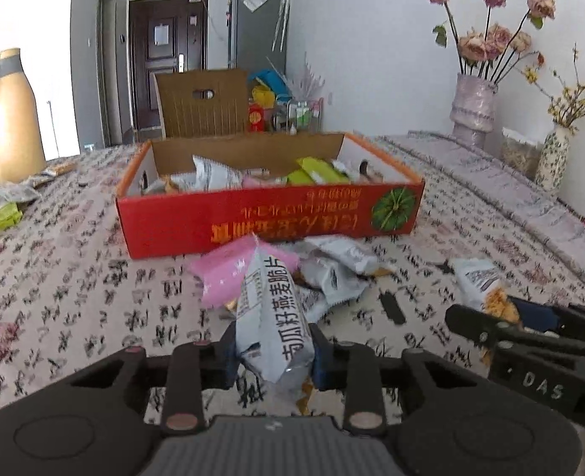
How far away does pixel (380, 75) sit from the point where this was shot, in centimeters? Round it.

Pixel (380, 75) is at a depth of 136 cm.

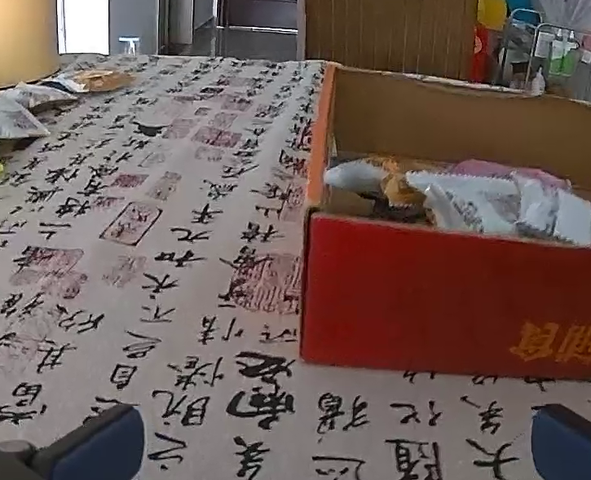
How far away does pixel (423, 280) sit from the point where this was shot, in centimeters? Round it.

Pixel (423, 280) is at a depth of 22 cm.

